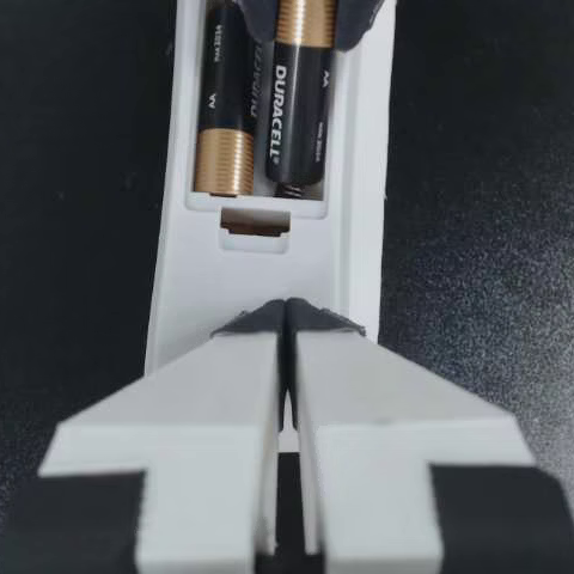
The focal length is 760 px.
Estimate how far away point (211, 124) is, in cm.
17.0
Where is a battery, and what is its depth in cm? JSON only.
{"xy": [231, 72], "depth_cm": 17.2}
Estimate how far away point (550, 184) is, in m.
0.198
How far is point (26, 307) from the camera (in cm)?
19.2
